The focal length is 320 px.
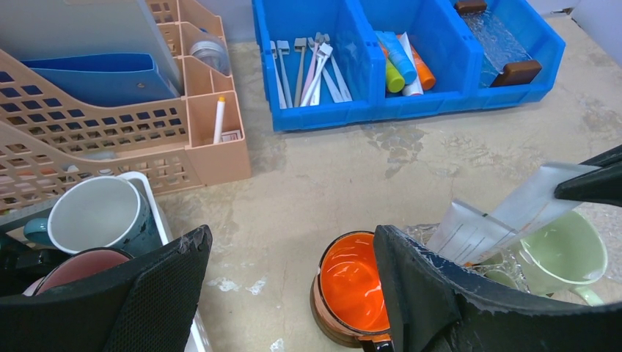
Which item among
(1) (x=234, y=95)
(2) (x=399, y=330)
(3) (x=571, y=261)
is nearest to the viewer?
(2) (x=399, y=330)

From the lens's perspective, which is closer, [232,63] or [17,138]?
[17,138]

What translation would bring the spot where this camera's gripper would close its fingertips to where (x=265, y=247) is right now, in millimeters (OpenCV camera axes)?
(-55, 62, 251)

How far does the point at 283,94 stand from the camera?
0.519 m

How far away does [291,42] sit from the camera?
58.7 centimetres

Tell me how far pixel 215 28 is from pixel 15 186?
0.389 m

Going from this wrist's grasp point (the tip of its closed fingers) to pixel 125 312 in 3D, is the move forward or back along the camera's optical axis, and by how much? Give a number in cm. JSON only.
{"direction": "back", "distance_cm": 6.7}

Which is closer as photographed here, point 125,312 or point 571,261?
point 125,312

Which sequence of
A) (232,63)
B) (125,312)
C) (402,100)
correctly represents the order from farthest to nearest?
(232,63), (402,100), (125,312)

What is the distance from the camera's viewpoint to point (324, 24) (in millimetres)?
571

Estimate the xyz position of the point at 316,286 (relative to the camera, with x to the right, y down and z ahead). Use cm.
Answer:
(0.1, 9.6, 28.3)

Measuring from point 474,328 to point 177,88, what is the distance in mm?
439

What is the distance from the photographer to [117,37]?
0.320 metres

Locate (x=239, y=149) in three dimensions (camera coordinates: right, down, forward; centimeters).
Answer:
(-9.3, -3.6, 38.5)

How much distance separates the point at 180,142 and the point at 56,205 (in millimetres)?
190

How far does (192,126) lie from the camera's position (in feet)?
1.292

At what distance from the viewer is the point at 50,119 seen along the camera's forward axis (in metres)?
0.373

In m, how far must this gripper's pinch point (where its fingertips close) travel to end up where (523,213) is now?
0.175

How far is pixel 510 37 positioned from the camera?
546mm

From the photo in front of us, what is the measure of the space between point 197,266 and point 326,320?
0.668ft

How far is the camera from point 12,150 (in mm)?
303

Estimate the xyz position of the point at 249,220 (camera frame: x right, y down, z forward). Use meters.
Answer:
(-0.087, 0.054, 0.416)

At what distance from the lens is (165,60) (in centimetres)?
37.2

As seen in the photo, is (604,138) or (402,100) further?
(604,138)

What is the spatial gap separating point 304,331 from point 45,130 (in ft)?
1.305

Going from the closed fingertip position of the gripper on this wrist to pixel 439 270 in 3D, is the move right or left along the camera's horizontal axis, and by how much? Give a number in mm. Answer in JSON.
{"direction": "right", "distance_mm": 44}

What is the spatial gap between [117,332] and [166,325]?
0.027 m
